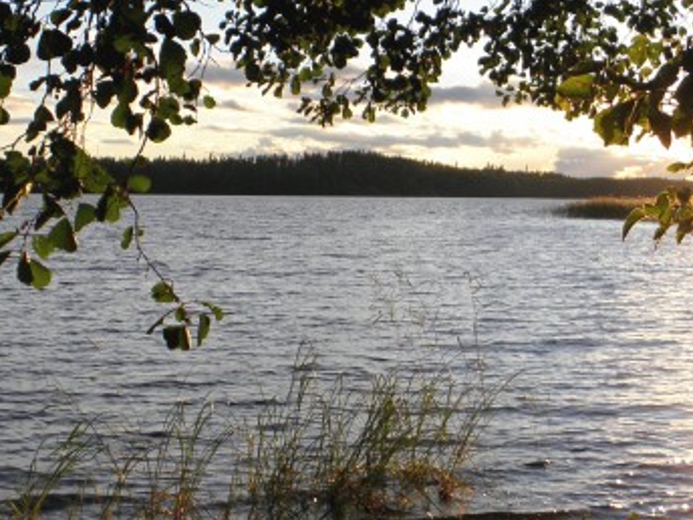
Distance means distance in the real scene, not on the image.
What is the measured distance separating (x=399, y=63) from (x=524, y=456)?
38.4ft

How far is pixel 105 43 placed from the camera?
3191 mm

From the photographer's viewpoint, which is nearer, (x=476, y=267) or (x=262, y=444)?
(x=262, y=444)

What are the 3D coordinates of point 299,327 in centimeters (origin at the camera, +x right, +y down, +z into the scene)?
(-133, 188, 3092)

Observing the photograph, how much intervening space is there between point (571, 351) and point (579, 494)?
13.8 metres

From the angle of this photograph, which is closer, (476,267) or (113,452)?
(113,452)

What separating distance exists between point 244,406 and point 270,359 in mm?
5315

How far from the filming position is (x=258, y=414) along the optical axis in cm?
1896

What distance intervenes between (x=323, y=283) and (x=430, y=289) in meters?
4.33

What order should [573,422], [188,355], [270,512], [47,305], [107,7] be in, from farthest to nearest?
[47,305]
[188,355]
[573,422]
[270,512]
[107,7]

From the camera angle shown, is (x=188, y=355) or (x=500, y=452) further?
(x=188, y=355)

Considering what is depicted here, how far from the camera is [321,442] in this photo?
15539 mm

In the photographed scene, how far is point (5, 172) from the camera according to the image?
3297mm

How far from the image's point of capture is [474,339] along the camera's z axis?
95.8 feet

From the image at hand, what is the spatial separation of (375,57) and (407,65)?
79 centimetres

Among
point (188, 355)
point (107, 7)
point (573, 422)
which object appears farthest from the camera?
point (188, 355)

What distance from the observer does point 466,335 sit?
30300mm

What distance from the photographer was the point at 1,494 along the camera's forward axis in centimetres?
1426

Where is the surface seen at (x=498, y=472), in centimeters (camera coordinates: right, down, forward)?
(220, 308, 1618)

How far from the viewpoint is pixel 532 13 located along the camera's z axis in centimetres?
842

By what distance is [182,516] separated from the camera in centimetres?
1291

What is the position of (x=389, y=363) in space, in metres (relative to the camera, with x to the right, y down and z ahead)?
(0.94, 2.28, 24.40)

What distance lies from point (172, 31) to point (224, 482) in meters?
12.3
